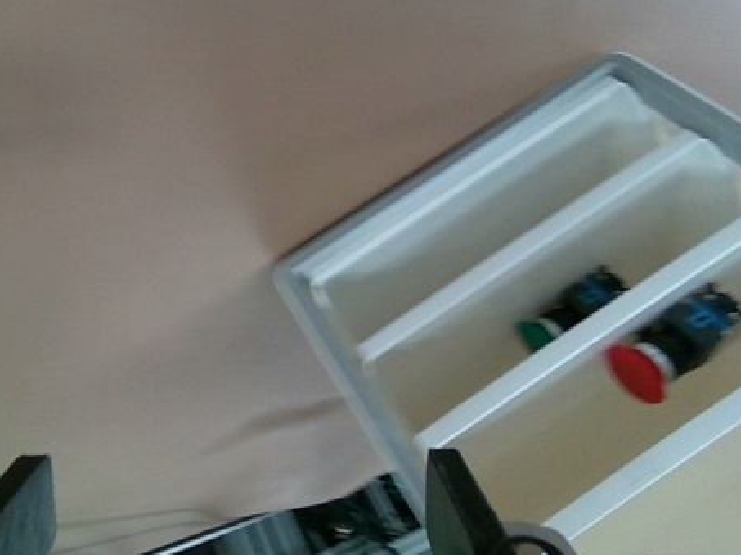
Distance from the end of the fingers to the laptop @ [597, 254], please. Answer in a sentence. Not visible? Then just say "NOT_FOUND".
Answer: NOT_FOUND
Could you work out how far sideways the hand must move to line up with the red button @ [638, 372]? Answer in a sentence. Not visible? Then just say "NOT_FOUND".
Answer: The left/right displacement of the red button @ [638, 372] relative to the tool tip is 21.9 centimetres right.
